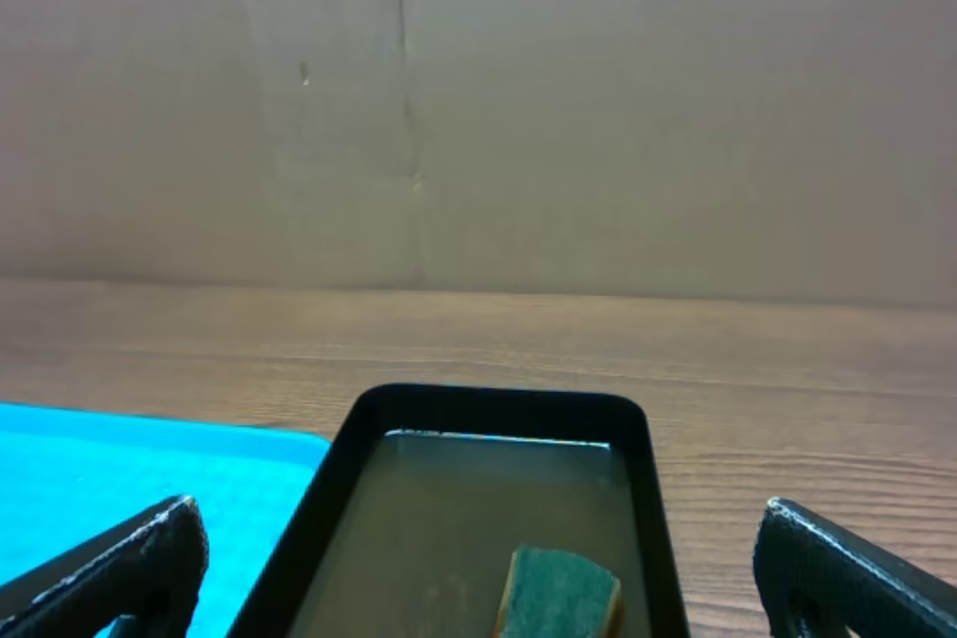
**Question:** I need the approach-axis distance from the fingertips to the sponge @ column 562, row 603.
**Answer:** The approach depth from the fingertips to the sponge @ column 562, row 603 is about 106 mm.

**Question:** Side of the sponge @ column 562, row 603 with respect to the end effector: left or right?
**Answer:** To reach the sponge @ column 562, row 603, the hand has to go right.

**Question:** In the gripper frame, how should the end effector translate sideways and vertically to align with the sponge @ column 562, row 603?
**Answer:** The alignment correction needed for the sponge @ column 562, row 603 in gripper coordinates is 37 mm right and 149 mm down.

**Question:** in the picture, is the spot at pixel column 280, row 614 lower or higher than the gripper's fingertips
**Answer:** The spot at pixel column 280, row 614 is lower in the picture.

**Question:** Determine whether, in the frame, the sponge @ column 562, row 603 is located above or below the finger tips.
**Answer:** In the frame, the sponge @ column 562, row 603 is below the finger tips.

